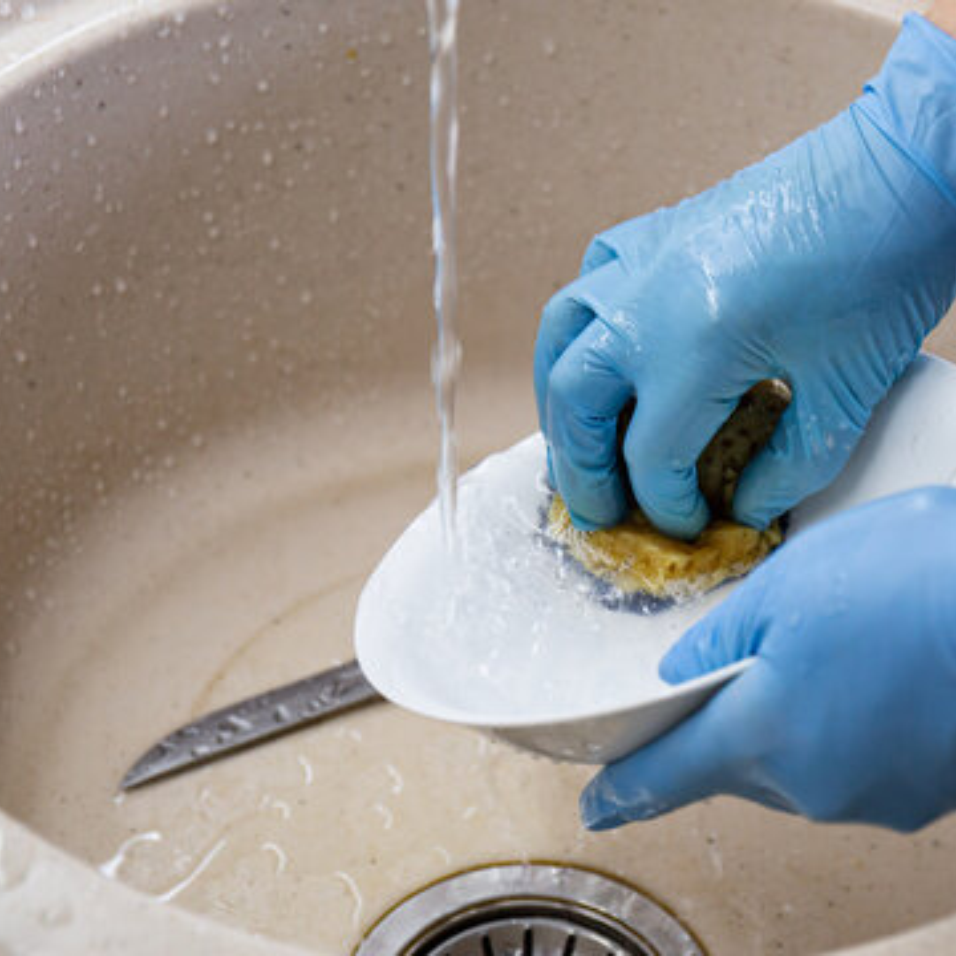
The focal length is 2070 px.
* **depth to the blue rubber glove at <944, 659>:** 539 mm
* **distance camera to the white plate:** 659 mm
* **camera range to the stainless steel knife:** 746 mm
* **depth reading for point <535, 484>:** 692 mm
